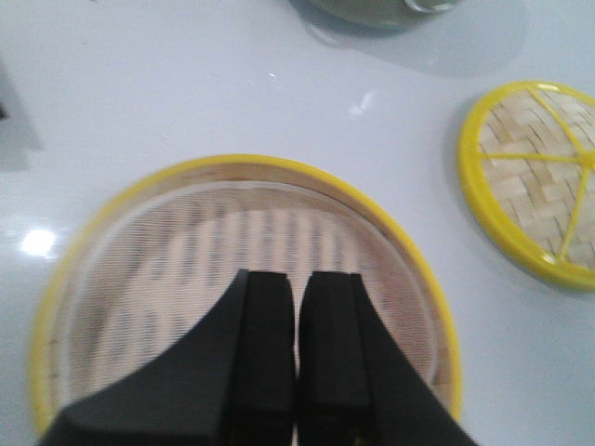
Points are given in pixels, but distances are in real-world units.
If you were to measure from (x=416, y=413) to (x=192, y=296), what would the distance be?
0.707 ft

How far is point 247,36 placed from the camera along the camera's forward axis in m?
0.481

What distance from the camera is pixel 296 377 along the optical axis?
8.1cm

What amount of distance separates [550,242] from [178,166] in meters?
0.332

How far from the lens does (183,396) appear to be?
68 mm

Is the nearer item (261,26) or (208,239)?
(208,239)

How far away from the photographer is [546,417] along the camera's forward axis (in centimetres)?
37.0

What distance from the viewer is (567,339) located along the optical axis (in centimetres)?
40.2

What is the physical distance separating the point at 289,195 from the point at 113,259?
0.111m

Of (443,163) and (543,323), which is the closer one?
(543,323)

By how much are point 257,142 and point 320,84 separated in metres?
0.100

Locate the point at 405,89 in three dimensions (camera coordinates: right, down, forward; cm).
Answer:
(11.5, -12.1, 49.0)

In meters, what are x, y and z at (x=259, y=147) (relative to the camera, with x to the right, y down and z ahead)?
(-0.036, -0.052, 0.429)

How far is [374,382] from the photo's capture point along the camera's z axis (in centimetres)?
7.7

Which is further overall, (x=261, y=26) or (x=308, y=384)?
(x=261, y=26)

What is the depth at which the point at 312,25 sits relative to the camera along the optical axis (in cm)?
50.4

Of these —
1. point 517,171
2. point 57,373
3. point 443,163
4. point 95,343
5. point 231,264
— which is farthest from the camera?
point 443,163

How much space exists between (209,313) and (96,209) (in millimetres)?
319

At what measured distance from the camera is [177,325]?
0.261 m

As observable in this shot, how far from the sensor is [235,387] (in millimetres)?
75

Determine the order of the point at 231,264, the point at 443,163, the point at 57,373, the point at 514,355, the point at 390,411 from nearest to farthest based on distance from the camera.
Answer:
the point at 390,411
the point at 57,373
the point at 231,264
the point at 514,355
the point at 443,163

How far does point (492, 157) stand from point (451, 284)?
0.130 meters

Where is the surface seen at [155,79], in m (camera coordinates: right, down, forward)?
(-0.136, -0.118, 0.438)
